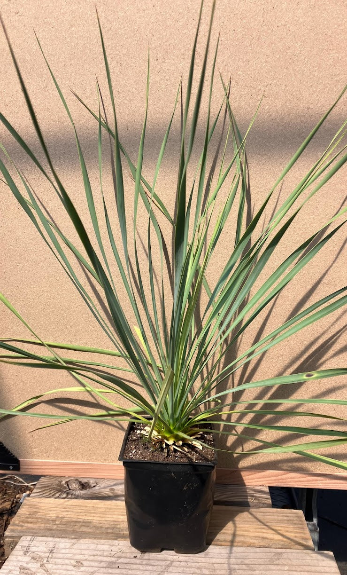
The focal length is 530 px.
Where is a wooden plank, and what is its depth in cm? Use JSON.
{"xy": [116, 523], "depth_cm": 83.0}
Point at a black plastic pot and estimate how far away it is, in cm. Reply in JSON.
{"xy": [167, 503], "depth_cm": 73.3}
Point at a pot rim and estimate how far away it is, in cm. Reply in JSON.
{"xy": [159, 462], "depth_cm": 72.2}
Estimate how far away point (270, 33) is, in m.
0.79
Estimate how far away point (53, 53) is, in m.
0.82
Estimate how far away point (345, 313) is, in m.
0.88
